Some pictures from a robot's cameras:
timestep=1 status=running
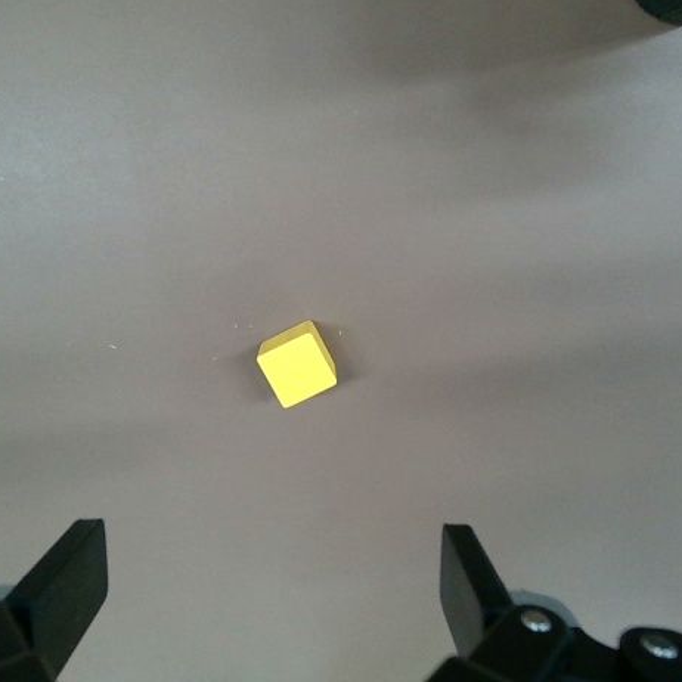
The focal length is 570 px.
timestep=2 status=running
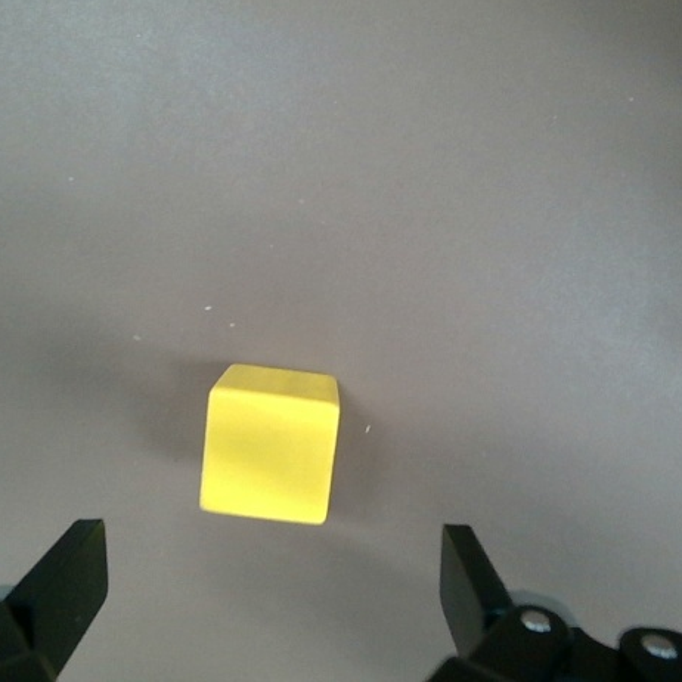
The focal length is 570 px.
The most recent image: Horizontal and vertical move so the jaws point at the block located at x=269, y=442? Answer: left: 0.6 centimeters / up: 1.2 centimeters
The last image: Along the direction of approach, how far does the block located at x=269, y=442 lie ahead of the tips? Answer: 5.1 centimeters
